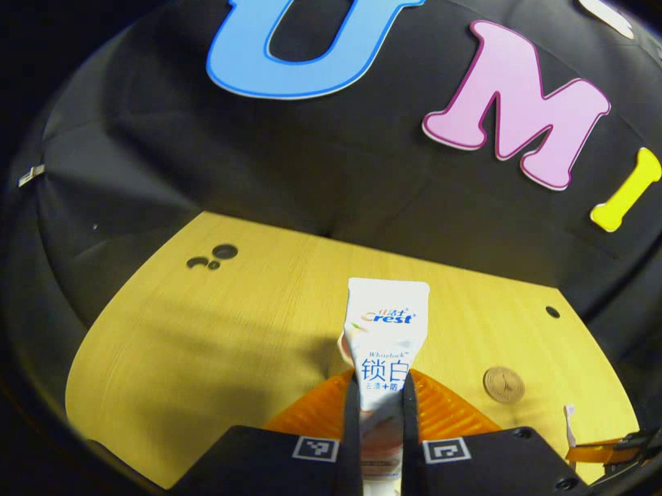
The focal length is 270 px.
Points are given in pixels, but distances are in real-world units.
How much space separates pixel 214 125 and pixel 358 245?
42.3cm

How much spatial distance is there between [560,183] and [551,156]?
0.083 meters

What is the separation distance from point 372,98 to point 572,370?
0.729 m

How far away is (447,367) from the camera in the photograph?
0.342 meters

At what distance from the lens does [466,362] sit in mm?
352

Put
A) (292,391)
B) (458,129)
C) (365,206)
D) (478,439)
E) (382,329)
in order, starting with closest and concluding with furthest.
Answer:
(478,439) < (382,329) < (292,391) < (458,129) < (365,206)

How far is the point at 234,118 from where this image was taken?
15.13 inches

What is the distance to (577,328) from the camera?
440 mm

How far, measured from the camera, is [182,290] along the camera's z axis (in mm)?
386

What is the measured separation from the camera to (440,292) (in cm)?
50.8

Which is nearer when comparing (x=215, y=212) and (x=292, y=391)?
(x=292, y=391)

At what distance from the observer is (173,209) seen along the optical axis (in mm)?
539

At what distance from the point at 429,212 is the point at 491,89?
299mm

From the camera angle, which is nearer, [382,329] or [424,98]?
[382,329]

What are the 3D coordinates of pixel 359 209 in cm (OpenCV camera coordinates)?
(5.5, -8.9, 51.3)

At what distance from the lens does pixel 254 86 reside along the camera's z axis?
330mm

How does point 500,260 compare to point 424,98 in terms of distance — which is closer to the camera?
point 424,98

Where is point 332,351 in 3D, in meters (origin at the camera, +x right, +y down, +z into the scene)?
(-0.003, 0.168, 0.351)

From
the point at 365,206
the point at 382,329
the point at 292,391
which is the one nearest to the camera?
the point at 382,329

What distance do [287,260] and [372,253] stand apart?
0.196 metres

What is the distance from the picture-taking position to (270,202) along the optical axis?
53.3 cm

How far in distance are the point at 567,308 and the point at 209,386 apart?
2.914ft

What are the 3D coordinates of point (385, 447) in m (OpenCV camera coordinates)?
(0.018, 0.104, 0.084)
